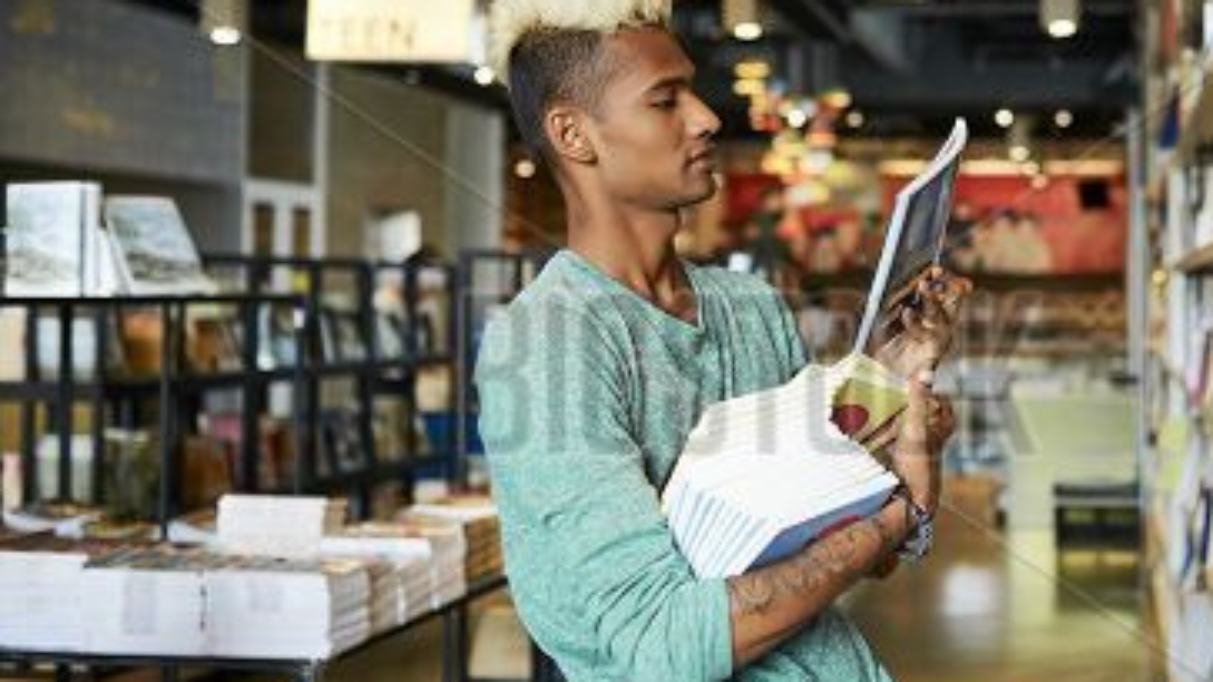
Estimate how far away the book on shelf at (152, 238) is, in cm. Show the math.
Edge pixels: (105, 199), (214, 292)
Actual span ≈ 31.4 cm
Apparent span = √((214 - 105)² + (292 - 199)²) = 143 px
Focal length ≈ 1960 px
Depth = focal length × actual span / apparent span = 1960 × 31.4 / 143 = 430.4 cm
